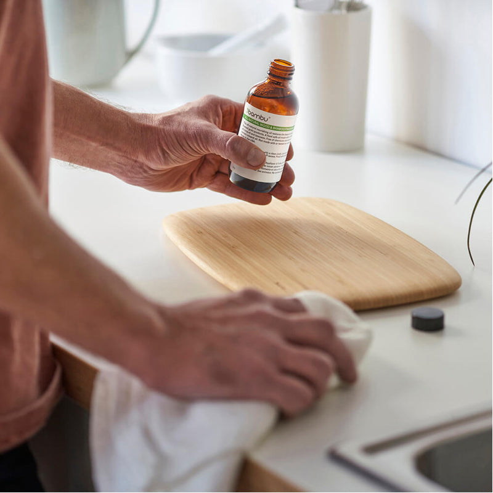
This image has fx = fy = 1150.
Operator: Say how far the amber glass bottle at (267, 126) is from the black bottle cap at (427, 318). No need to be exact.
Robot: 22 cm.
Operator: Okay, and how long is the amber glass bottle at (267, 126)? No need to be exact.
Robot: 11 cm.
Operator: What is the longest measurement of the white bowl at (207, 68)? No need to be exact.
Robot: 15 cm.
